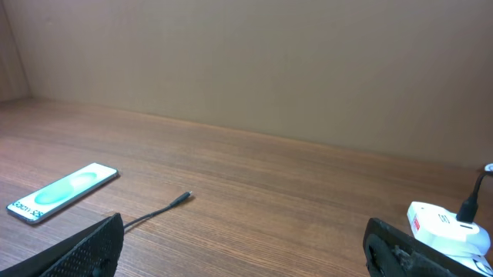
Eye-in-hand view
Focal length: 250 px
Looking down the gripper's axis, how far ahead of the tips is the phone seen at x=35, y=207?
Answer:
21 cm
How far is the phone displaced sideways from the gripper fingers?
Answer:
30 cm to the left
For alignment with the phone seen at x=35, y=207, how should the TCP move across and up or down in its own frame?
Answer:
30 cm to the left, 17 cm down
